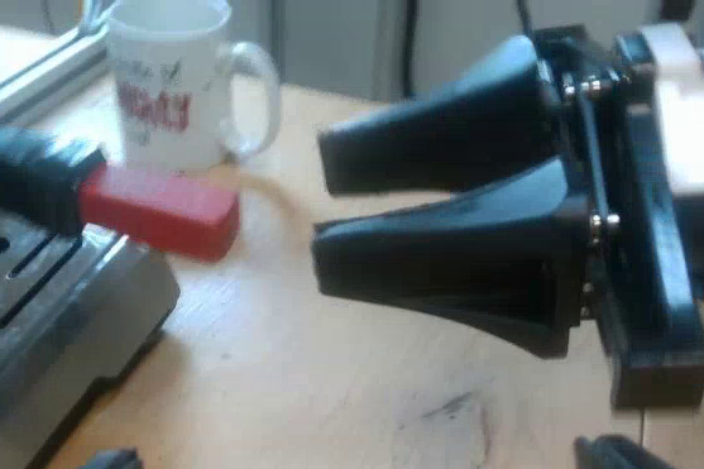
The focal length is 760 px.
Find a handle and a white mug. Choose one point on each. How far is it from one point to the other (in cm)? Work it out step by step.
Handle: at (243, 56), depth ≈ 50.0 cm
White mug: at (175, 62), depth ≈ 48.8 cm
Offset in the image plane ≈ 4.2 cm
Depth offset = 50.0 - 48.8 = 1.2 cm
Straight-line distance = sqrt(offset in the image plane^2 + depth offset^2) = sqrt(4.2^2 + 1.2^2) = 4.4 cm
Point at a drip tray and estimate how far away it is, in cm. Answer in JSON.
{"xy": [38, 315], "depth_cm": 33.9}
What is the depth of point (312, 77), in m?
1.32
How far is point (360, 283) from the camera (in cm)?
21.1
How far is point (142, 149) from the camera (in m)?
0.54
